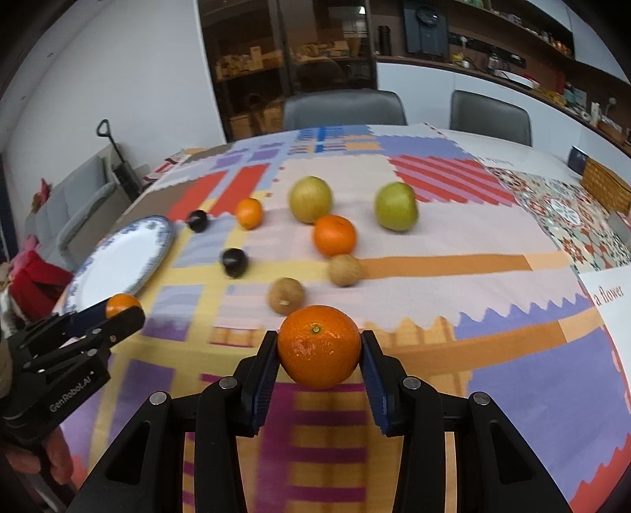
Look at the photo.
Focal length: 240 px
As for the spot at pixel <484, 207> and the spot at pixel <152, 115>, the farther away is the spot at pixel <152, 115>.
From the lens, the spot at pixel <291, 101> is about 598 mm away.
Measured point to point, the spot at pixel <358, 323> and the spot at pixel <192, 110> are 1813 mm apart.
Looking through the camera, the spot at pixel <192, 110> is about 1236 mm away.
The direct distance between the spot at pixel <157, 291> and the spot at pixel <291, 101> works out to 662 mm.
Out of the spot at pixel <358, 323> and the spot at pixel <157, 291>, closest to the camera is the spot at pixel <358, 323>.
